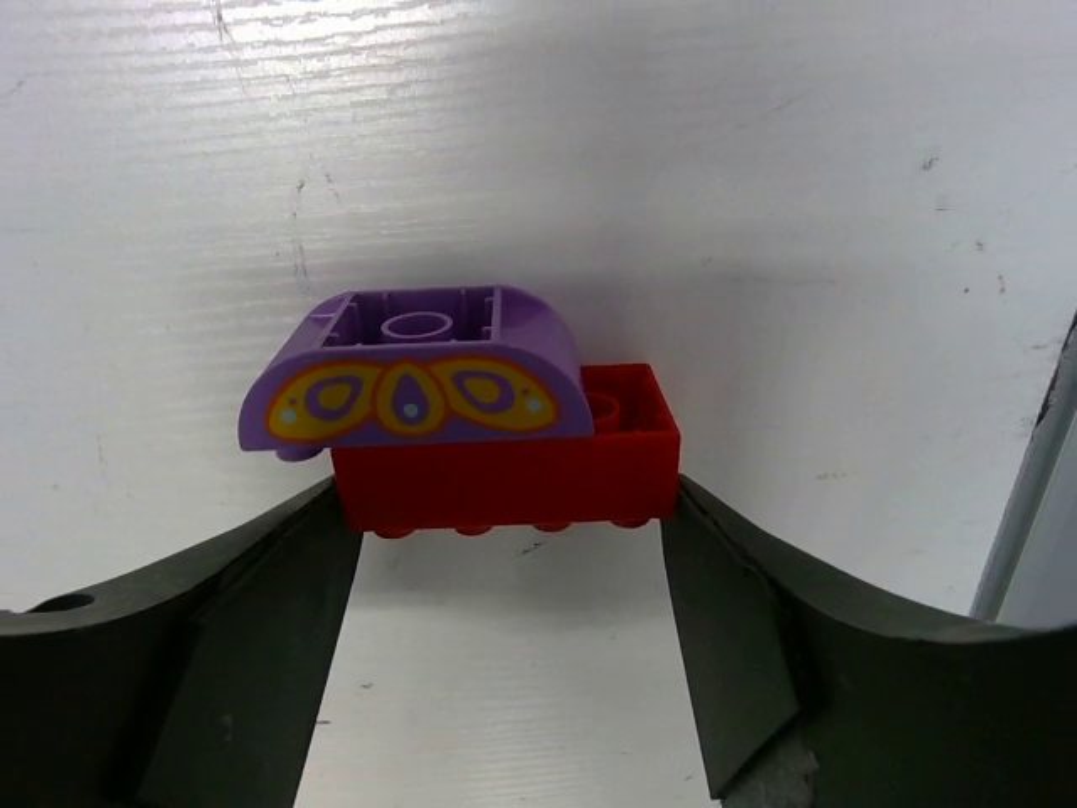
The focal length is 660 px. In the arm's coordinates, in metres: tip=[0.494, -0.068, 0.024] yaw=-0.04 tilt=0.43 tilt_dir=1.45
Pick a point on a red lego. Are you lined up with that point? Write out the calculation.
Red lego: pixel (507, 463)
Going straight down, the gripper lands at: (511, 487)
Gap right in the picture ≈ -0.001 m
Gap up in the picture ≈ 0.018 m
Picture right, in the arm's axes = (cos(yaw), sin(yaw)) = (cos(-0.04), sin(-0.04)) = (0.999, -0.040)
Picture up, in the arm's axes = (-sin(yaw), cos(yaw)) = (0.040, 0.999)
Move = gap right · picture right + gap up · picture up = -0.001 · (0.999, -0.040) + 0.018 · (0.040, 0.999) = (0.000, 0.018) m
Goal = tip + move = (0.494, -0.068) + (0.000, 0.018) = (0.494, -0.050) m
Distance to move = √(0.000² + 0.018²) = 0.018 m
Lined up (within 0.02 m)? 0.018 < 0.02, so yes
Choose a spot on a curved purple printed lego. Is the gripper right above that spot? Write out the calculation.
Curved purple printed lego: pixel (413, 384)
Going straight down, the gripper lands at: (511, 487)
Gap right in the picture ≈ -0.015 m
Gap up in the picture ≈ 0.036 m
Picture right, in the arm's axes = (cos(yaw), sin(yaw)) = (cos(-0.04), sin(-0.04)) = (0.999, -0.040)
Picture up, in the arm's axes = (-sin(yaw), cos(yaw)) = (0.040, 0.999)
Move = gap right · picture right + gap up · picture up = -0.015 · (0.999, -0.040) + 0.036 · (0.040, 0.999) = (-0.014, 0.037) m
Goal = tip + move = (0.494, -0.068) + (-0.014, 0.037) = (0.480, -0.031) m
Distance to move = √((-0.014)² + 0.037²) = 0.040 m
Lined up (within 0.02 m)? 0.040 ≥ 0.02, so no
